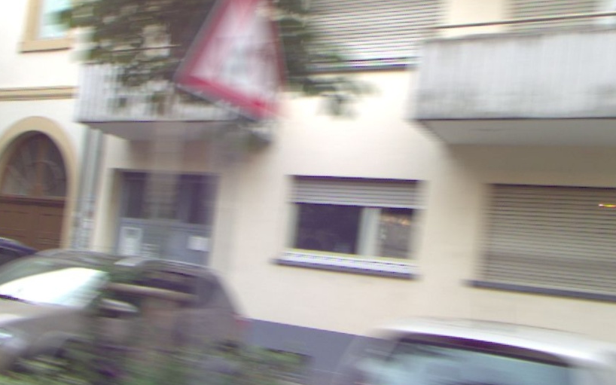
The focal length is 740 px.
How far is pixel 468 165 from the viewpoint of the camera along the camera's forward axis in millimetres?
9942

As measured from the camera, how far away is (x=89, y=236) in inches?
512

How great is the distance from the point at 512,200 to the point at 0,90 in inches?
401

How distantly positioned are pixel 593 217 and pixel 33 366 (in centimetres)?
685

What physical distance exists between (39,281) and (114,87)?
6.56 ft

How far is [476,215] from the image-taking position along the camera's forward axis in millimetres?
9812

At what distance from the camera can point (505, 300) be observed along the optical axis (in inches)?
372

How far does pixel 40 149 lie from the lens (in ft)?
47.3

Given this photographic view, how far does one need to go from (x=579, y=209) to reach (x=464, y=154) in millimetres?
1589

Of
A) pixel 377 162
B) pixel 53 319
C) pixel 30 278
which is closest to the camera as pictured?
pixel 53 319

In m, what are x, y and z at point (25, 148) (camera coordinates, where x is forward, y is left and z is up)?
(15.77, 5.98, 0.88)

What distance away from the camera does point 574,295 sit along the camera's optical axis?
902 cm

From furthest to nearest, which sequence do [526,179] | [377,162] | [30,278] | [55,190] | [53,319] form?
[55,190]
[377,162]
[526,179]
[30,278]
[53,319]

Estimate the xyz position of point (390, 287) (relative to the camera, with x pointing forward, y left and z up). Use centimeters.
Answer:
(1020, -113, -126)

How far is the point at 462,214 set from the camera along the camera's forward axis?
990 cm

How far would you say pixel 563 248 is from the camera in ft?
30.6

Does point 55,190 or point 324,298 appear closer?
point 324,298

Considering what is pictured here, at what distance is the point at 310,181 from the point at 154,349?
228 inches

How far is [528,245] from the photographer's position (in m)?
9.51

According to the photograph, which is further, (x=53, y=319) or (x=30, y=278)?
(x=30, y=278)

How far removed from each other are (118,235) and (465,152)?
634 centimetres

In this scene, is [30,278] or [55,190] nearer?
[30,278]

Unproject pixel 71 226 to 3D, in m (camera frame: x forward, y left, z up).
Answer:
(13.12, 4.23, -0.58)
